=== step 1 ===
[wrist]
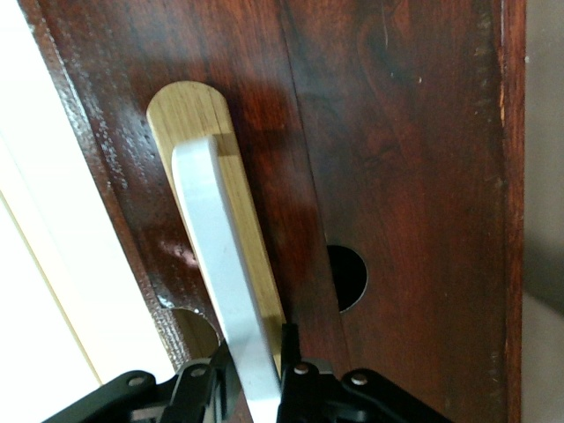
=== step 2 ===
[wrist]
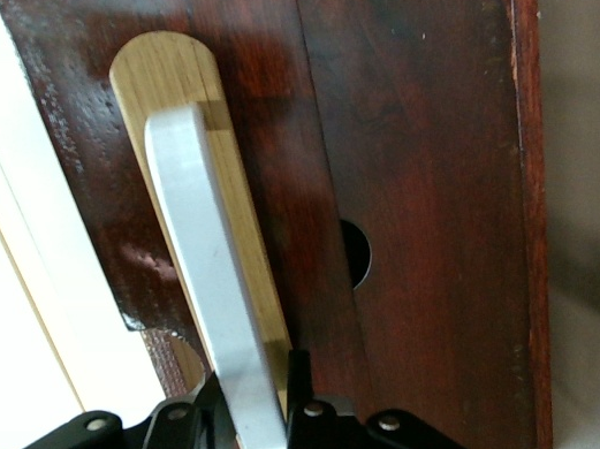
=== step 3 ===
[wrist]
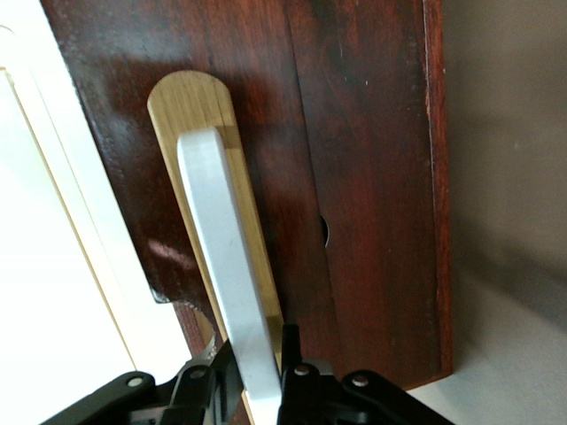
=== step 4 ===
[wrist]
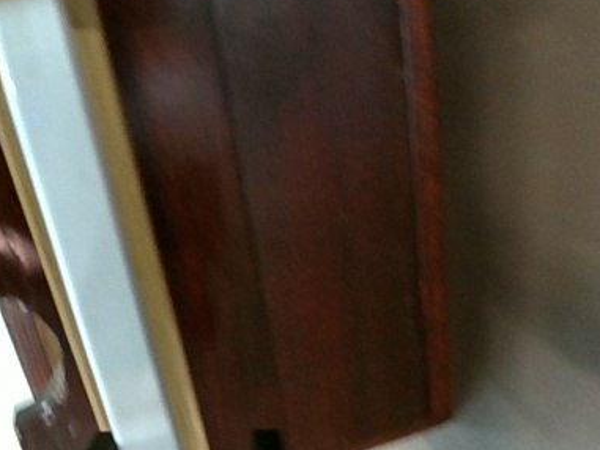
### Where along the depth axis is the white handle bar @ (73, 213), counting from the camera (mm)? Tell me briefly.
It's 100 mm away.

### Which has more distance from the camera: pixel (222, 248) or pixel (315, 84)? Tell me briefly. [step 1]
Pixel (315, 84) is the more distant one.

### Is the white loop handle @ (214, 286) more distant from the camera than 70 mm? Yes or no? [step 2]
yes

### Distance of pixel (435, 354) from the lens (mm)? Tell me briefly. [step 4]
About 338 mm from the camera.

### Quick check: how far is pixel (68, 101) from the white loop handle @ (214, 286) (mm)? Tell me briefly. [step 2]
approx 71 mm

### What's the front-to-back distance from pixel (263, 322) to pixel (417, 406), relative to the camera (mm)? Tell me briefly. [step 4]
49 mm more distance.

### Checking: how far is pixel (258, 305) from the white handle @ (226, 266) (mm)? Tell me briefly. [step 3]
Around 19 mm.

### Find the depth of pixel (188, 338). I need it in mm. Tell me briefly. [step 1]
Around 187 mm.

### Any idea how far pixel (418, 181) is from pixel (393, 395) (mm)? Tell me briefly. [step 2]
Around 122 mm.

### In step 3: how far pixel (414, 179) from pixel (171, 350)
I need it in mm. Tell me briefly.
The distance is about 217 mm.

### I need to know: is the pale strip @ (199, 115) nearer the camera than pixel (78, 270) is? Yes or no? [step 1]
yes

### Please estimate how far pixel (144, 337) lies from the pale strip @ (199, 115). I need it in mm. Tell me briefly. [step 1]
Around 128 mm.

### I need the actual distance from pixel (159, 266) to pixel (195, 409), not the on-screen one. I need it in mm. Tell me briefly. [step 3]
My estimate is 103 mm.

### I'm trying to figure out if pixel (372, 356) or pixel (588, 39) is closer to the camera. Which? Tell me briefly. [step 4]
I'd say pixel (588, 39).

